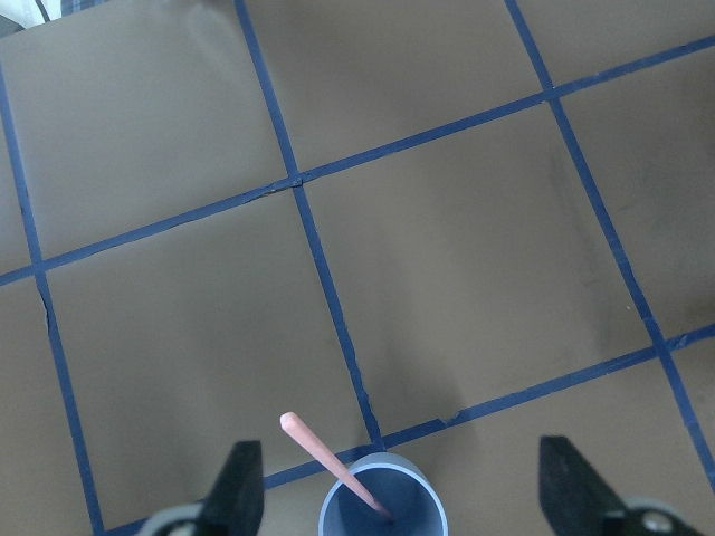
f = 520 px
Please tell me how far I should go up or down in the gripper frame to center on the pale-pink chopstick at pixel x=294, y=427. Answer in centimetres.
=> 2.9 centimetres down
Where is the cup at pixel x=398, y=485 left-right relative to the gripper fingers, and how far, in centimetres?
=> 1.8 centimetres right
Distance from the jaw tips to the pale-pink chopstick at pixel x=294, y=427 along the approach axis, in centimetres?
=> approximately 8.7 centimetres
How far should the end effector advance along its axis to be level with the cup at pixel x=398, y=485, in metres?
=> approximately 0.235 metres
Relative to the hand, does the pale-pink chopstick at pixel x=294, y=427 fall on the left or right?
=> left
